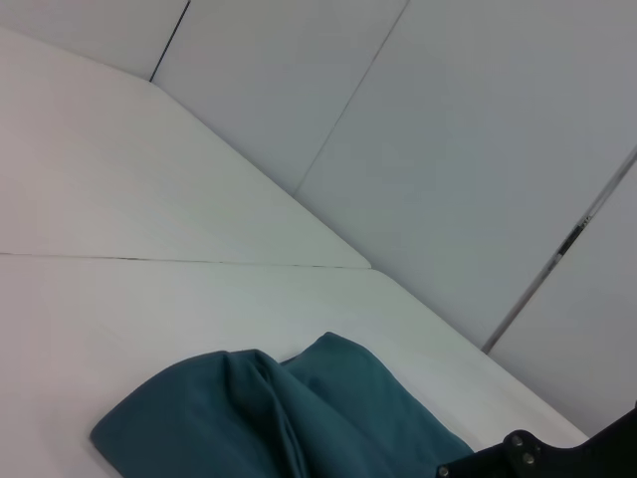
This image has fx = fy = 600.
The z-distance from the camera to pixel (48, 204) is 19.6in.
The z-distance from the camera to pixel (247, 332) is 19.3in.
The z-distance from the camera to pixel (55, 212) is 19.4in.
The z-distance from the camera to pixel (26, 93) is 27.7in.
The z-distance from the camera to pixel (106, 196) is 22.7in.
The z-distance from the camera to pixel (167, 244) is 21.8in.
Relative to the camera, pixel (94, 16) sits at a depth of 38.6in.
